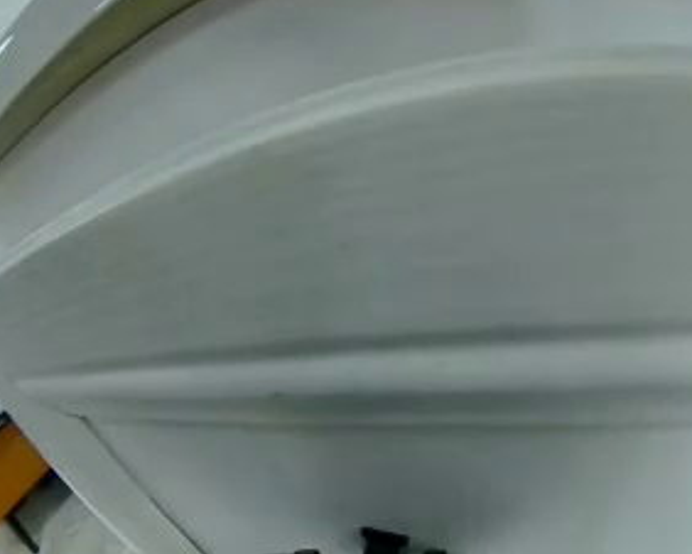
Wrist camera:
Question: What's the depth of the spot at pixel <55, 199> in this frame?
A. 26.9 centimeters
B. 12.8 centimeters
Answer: A

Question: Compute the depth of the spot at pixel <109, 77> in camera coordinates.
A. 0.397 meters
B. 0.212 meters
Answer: B

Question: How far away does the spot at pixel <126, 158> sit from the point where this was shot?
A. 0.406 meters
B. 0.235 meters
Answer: B

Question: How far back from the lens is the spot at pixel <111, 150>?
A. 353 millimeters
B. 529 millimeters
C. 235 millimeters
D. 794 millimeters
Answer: C

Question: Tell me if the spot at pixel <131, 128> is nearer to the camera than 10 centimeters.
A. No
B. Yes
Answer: A

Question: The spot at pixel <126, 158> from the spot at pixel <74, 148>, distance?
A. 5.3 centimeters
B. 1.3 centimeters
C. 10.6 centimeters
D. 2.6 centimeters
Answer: A

